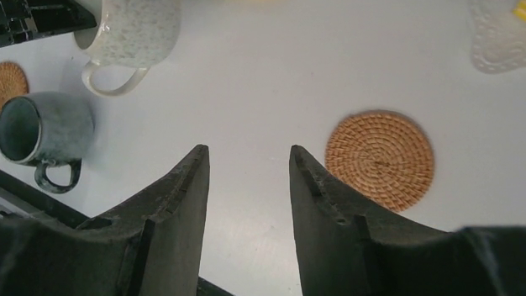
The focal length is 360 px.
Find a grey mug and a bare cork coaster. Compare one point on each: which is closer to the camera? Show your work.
Grey mug: pixel (46, 124), depth ~ 41.3 cm
Bare cork coaster: pixel (377, 152), depth ~ 34.8 cm
Comparison: 34.8 < 41.3
Answer: bare cork coaster
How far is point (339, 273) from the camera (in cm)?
6.6
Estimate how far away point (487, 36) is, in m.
0.31
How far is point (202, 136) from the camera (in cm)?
42.6
